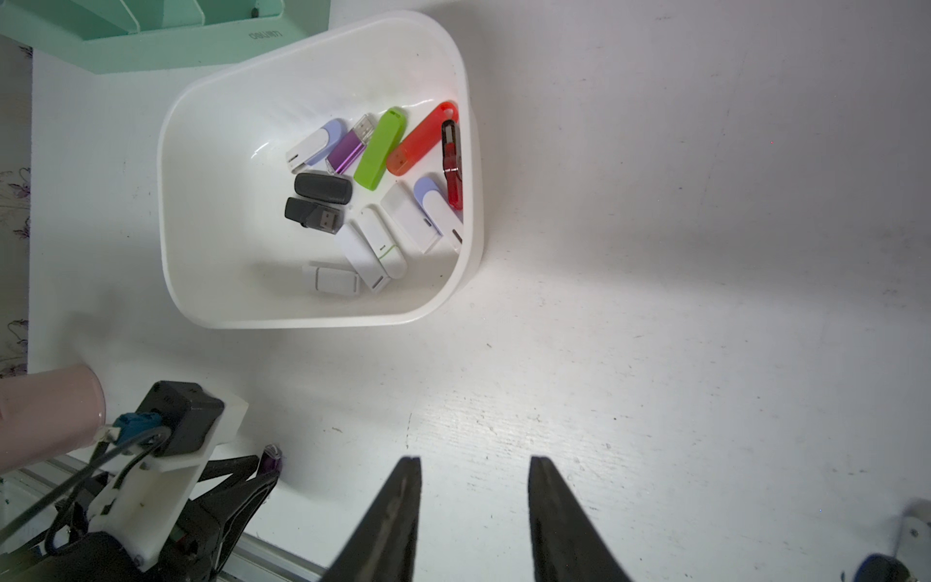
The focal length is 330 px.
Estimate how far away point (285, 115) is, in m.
0.272
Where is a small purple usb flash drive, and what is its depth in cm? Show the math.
Pixel: (354, 142)
Opposite edges: (329, 170), (372, 122)
Size in pixels = √((372 − 329)² + (170 − 122)²) = 64 px
Physical size ≈ 5.0 cm
Distance from the camera = focal length × physical size ÷ size in pixels = 330 × 5.0 ÷ 64 = 25.8 cm
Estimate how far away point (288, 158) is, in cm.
28.1
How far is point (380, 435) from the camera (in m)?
0.261
